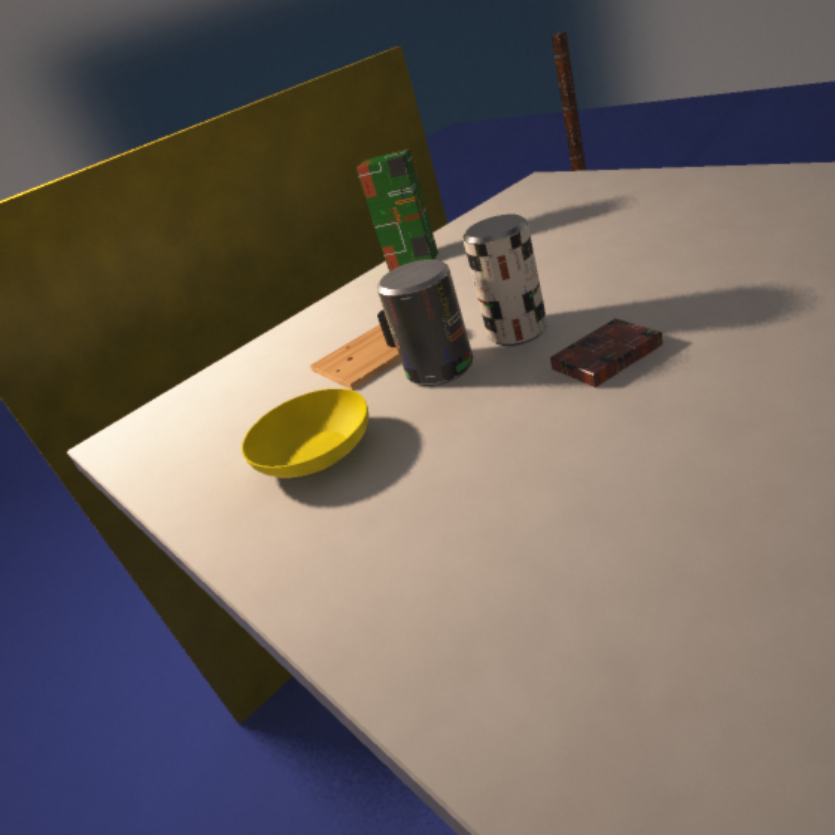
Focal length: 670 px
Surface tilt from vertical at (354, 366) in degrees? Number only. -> 90
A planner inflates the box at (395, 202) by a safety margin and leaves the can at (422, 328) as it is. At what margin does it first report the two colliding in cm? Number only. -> 28.6
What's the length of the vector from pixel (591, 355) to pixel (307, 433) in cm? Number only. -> 28.5
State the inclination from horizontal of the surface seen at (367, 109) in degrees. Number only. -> 90
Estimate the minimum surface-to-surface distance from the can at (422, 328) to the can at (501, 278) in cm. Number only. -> 2.7
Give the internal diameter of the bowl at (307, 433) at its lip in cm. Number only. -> 12.1
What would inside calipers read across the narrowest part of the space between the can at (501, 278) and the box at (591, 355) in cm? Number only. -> 6.0
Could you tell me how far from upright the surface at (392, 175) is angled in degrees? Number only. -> 0
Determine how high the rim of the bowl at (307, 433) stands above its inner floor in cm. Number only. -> 3.1
